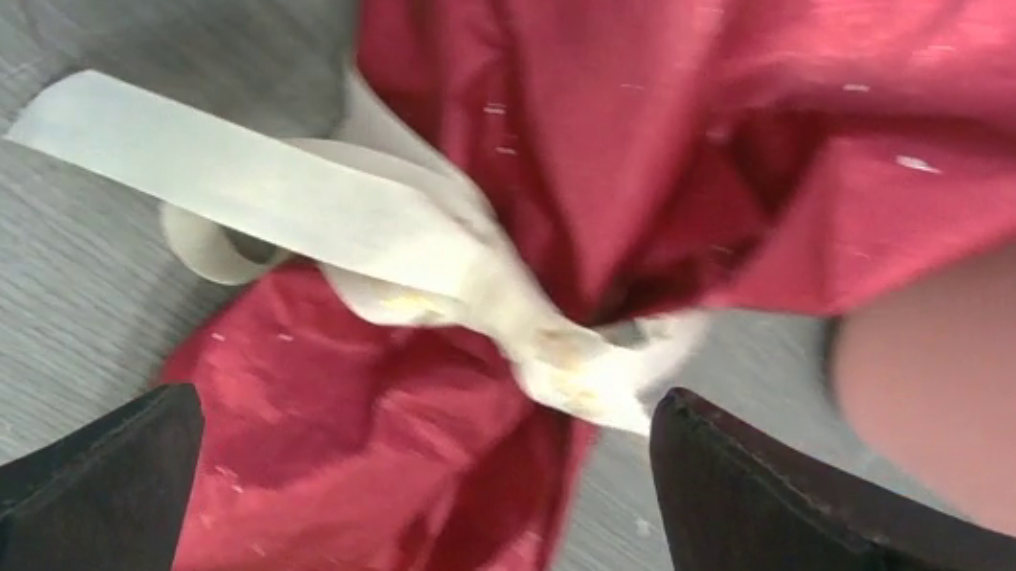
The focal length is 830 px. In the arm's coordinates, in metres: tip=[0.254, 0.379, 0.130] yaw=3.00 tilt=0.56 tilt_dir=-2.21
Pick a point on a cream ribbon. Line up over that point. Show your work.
Cream ribbon: pixel (357, 196)
Going straight down, the gripper lands at: (348, 283)
Offset right in the image ≈ 0.001 m
Offset up in the image ≈ 0.023 m
Image right, in the arm's axes = (cos(yaw), sin(yaw)) = (cos(3.00), sin(3.00)) = (-0.990, 0.141)
Image up, in the arm's axes = (-sin(yaw), cos(yaw)) = (-0.141, -0.990)
Move = offset right × image right + offset up × image up = 0.001 × (-0.990, 0.141) + 0.023 × (-0.141, -0.990) = (-0.004, -0.023) m
New position = tip + move = (0.254, 0.379) + (-0.004, -0.023) = (0.250, 0.356) m
Length of the move = √((-0.004)² + (-0.023)²) = 0.023 m
Already lined up (within 0.02 m)? 0.023 ≥ 0.02, so no
